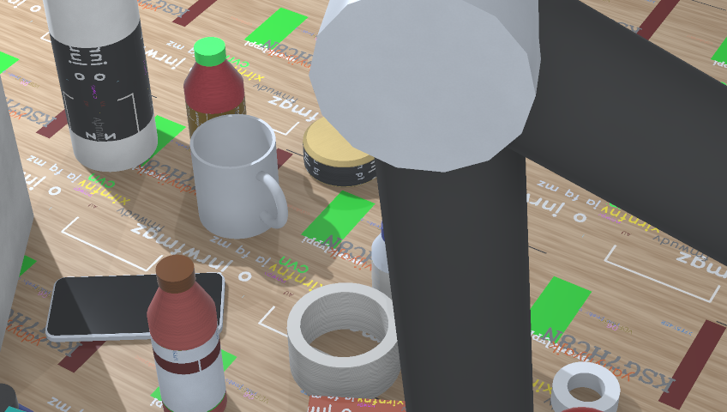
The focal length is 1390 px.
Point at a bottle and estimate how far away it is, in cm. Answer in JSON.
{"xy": [185, 340], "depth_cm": 109.9}
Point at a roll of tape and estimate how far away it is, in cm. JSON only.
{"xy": [587, 379], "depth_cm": 119.1}
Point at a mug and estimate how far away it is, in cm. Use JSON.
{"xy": [240, 188], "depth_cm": 129.7}
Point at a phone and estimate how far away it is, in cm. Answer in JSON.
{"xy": [113, 306], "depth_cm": 126.5}
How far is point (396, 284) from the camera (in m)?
0.80
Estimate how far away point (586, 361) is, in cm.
121.9
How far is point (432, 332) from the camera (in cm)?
80.1
